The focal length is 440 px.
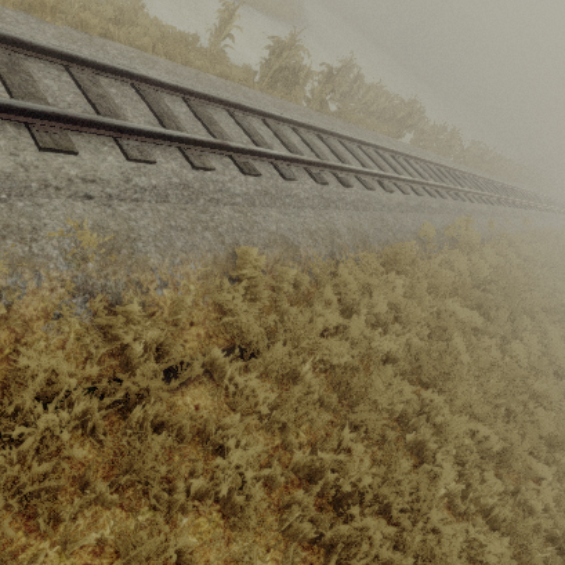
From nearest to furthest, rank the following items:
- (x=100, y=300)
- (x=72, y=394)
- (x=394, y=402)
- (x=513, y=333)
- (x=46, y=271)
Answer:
(x=72, y=394), (x=46, y=271), (x=100, y=300), (x=394, y=402), (x=513, y=333)

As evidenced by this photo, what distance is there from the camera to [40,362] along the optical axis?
343cm

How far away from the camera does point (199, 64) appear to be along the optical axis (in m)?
10.6

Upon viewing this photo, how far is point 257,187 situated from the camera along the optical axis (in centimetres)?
711

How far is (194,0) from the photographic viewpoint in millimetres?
16972

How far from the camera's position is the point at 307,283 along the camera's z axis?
6.54 meters

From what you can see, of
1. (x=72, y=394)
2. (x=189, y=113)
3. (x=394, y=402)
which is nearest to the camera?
(x=72, y=394)

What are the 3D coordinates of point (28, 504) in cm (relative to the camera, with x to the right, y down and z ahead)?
(-176, 155, 333)

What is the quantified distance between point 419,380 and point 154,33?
9.36m

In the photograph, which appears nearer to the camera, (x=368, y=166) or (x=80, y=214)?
(x=80, y=214)

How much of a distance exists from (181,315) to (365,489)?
2552mm

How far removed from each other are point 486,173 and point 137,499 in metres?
28.3

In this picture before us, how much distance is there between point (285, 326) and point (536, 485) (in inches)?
182

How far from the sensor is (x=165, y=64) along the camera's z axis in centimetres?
889

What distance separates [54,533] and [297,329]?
10.4ft

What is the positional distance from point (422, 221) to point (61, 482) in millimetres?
10032

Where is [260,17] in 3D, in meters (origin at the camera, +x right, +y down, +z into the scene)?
(-1.03, -13.39, 22.00)

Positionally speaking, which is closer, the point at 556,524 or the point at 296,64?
the point at 556,524

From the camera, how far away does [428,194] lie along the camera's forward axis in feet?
42.9

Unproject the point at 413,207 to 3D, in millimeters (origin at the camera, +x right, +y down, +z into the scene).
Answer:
(3552, -2014, 11508)

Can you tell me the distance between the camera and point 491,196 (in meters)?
18.9

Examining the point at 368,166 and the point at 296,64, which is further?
the point at 296,64

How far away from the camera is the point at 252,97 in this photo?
10.5 metres
